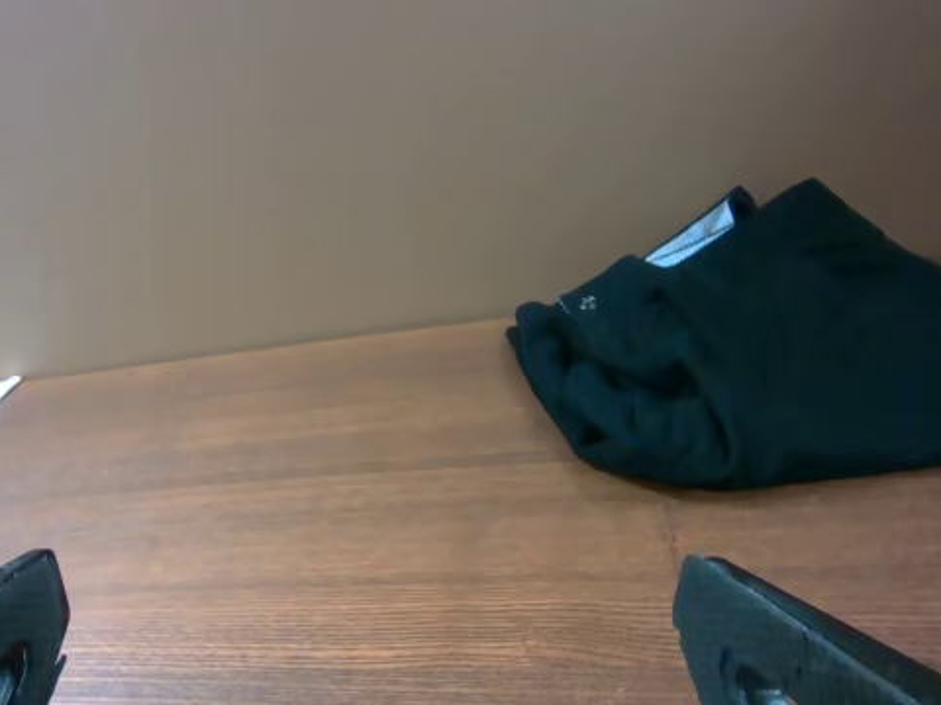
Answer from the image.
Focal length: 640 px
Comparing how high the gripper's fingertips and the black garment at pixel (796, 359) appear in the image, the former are lower.
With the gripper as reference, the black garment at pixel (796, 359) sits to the right.
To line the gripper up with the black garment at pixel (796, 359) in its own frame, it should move 0.25 metres to the right and 0.09 metres down.
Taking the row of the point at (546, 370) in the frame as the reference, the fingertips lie below it.
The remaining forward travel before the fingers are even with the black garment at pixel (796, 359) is 0.27 metres.
